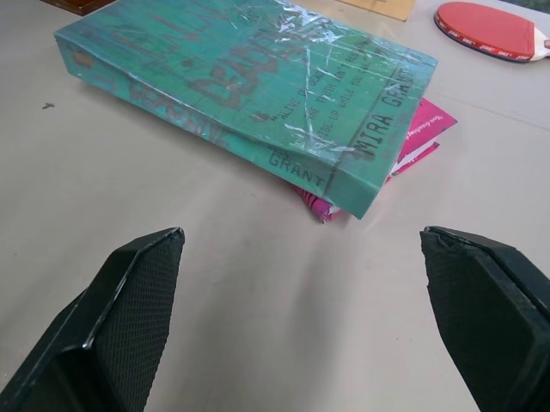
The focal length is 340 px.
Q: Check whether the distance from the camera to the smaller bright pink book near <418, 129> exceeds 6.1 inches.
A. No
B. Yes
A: B. Yes
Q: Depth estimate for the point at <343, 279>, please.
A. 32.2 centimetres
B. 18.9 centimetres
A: B. 18.9 centimetres
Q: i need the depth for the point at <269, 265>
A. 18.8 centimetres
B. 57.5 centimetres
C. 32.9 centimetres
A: A. 18.8 centimetres
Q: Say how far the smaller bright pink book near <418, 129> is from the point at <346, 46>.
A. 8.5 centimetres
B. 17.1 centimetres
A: A. 8.5 centimetres
